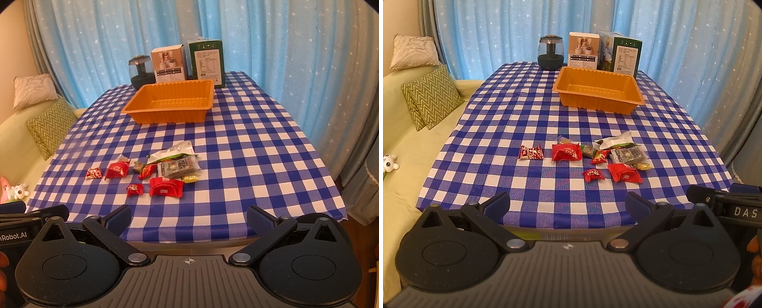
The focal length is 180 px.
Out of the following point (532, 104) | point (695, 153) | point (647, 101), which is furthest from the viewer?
point (647, 101)

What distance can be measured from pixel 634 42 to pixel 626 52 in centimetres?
5.5

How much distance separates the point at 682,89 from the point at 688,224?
116.4 centimetres

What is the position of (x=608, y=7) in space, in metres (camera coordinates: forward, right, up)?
(0.666, 0.206, 0.723)

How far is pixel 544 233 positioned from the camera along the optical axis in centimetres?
26.8

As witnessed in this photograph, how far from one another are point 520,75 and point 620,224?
69.8cm

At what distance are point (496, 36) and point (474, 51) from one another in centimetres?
26.8

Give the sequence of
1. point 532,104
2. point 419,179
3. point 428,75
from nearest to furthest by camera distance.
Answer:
point 532,104
point 419,179
point 428,75

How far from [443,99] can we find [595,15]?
1127 millimetres

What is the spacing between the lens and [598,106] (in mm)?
512

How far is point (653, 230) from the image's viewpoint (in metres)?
0.07

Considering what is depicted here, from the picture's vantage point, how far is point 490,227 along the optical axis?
6.8cm

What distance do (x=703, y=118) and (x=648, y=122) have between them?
0.94 metres

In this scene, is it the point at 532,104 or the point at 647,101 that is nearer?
the point at 532,104

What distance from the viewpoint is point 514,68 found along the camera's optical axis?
795 millimetres

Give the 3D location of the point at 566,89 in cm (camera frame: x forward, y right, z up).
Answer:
(60.6, -0.4, 21.5)

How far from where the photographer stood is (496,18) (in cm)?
84.7

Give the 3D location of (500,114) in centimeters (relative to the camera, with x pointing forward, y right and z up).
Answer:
(49.1, -19.9, 10.3)

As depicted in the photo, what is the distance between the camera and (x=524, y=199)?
0.995ft

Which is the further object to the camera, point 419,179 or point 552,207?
point 419,179

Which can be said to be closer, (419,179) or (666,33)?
(419,179)

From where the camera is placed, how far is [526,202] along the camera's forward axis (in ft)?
0.98

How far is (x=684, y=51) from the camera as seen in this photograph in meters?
0.75
